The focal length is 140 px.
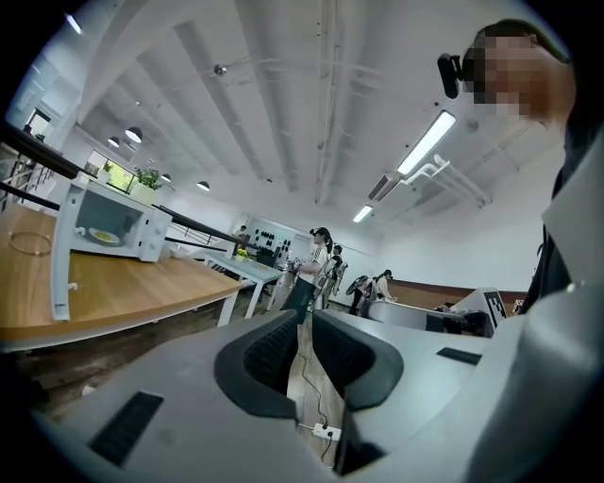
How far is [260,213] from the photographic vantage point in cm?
539.8

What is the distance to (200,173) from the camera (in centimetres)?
514.1

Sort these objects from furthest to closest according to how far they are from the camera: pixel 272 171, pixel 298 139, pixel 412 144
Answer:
pixel 272 171
pixel 298 139
pixel 412 144

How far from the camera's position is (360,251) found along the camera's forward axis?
4957 mm

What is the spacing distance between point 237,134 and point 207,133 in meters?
1.127

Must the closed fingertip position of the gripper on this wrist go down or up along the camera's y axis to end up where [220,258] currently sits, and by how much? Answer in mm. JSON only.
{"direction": "down", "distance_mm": 135}

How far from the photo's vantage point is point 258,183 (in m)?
5.393

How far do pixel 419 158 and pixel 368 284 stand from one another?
3105 mm

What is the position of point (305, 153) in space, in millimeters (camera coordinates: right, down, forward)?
(27, -2225, 3251)

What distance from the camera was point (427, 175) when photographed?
5.199 feet

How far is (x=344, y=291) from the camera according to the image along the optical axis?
469.8cm

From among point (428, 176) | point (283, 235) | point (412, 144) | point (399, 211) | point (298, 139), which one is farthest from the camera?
point (283, 235)

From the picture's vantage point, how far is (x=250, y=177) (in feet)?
17.351

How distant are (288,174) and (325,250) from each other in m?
3.551

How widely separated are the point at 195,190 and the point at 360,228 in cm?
698.1

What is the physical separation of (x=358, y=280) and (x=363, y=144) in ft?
11.882

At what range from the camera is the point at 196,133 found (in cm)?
287.5

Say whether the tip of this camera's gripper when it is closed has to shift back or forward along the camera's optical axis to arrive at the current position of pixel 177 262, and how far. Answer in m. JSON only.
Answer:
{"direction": "forward", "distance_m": 0.582}

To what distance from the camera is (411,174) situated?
6.145ft

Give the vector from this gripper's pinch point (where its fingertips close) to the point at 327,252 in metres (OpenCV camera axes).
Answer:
(0.280, 0.082, 1.673)

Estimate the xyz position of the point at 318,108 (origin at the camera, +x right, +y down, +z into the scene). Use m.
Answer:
(0.250, -2.327, 1.957)

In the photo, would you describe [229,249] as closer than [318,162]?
Yes

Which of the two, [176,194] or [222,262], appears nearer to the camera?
[222,262]

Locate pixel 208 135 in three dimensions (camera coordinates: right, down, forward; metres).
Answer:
(-2.835, -3.148, 3.160)

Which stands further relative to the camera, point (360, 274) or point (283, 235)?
point (283, 235)

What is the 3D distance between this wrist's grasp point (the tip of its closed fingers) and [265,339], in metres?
0.050

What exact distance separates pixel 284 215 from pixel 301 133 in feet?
10.311
